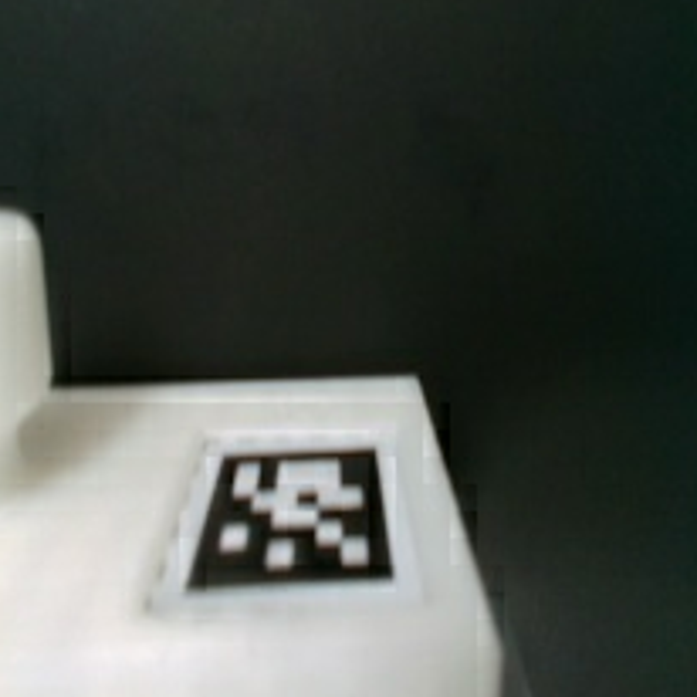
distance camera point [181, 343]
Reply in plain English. It's 10.0 cm away.
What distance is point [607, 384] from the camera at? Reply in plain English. Around 10.4 cm.
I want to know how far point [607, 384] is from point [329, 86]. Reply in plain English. 6.2 cm or so.
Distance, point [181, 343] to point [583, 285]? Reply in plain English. Somewhere around 7.6 cm.
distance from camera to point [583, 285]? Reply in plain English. 10.1 cm or so.
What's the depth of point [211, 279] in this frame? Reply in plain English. Around 9.9 cm.
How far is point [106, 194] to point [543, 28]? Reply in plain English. 7.9 cm or so.
